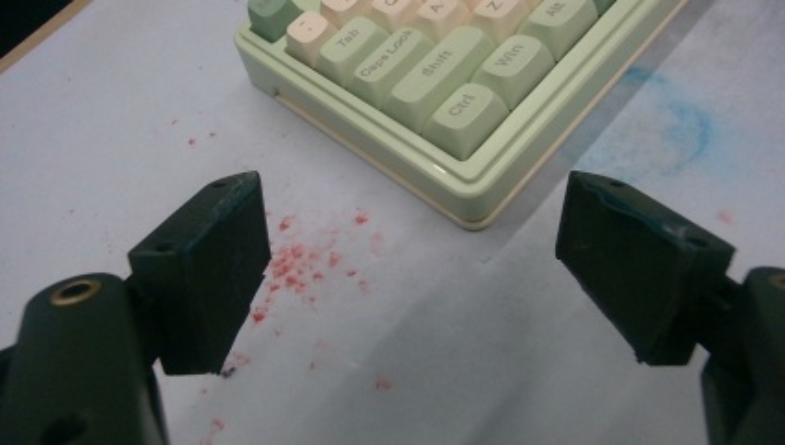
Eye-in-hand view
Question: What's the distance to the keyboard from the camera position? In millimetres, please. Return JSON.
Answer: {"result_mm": 129}

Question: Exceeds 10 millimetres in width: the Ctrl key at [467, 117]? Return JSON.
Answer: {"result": true}

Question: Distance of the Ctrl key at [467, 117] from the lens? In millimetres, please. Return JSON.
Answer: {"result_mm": 119}

